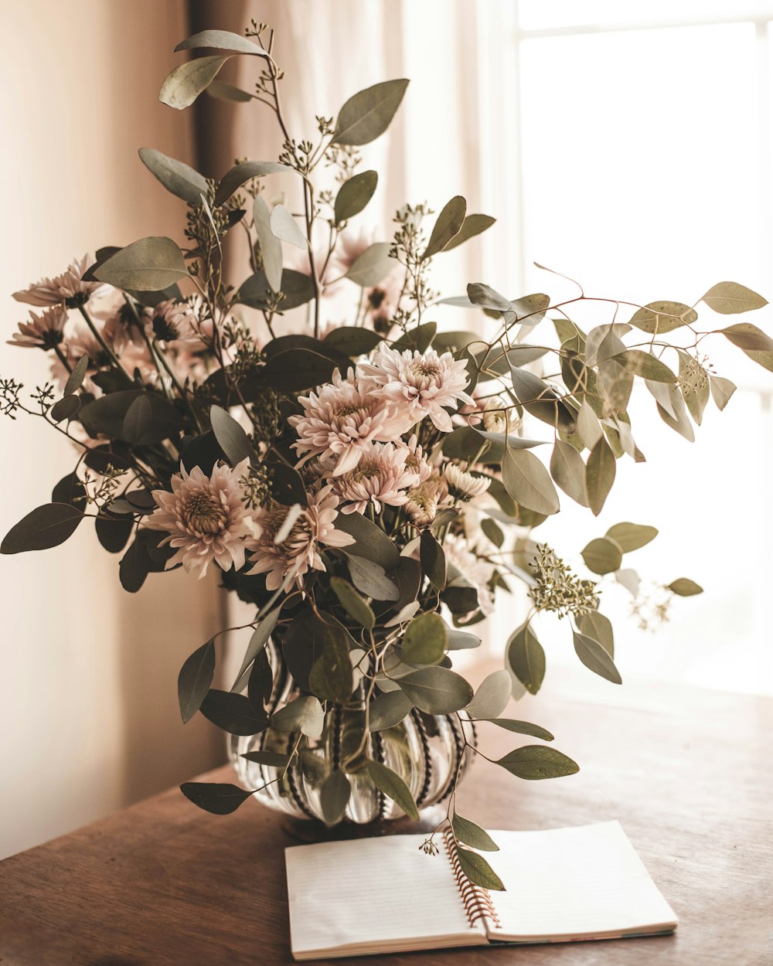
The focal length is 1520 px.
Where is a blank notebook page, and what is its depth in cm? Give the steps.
Position in the image: (374, 897)
Opposite edges: (287, 888), (480, 924)
Size in the image = √((480 − 287)² + (924 − 888)²) = 196 px
Actual size ≈ 15.9 cm
Depth = focal length × actual size / size in the image = 1520 × 15.9 / 196 = 123.3 cm
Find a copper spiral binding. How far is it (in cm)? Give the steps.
Position in the image: (470, 889)
Opposite edges: (443, 833), (498, 928)
Size in the image = √((498 − 443)² + (928 − 833)²) = 110 px
Actual size ≈ 8.8 cm
Depth = focal length × actual size / size in the image = 1520 × 8.8 / 110 = 121.6 cm
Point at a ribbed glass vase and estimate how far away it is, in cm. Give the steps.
Position in the image: (340, 740)
Opposite edges: (228, 753), (468, 760)
Size in the image = √((468 − 228)² + (760 − 753)²) = 240 px
Actual size ≈ 20.4 cm
Depth = focal length × actual size / size in the image = 1520 × 20.4 / 240 = 129.2 cm
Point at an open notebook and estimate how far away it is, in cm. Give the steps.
Position in the image: (462, 909)
Opposite edges: (291, 900), (653, 886)
Size in the image = √((653 − 291)² + (900 − 886)²) = 362 px
Actual size ≈ 29.3 cm
Depth = focal length × actual size / size in the image = 1520 × 29.3 / 362 = 123.0 cm
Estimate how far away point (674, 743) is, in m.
1.575
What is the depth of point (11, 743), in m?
1.549
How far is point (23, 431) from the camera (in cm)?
154.8
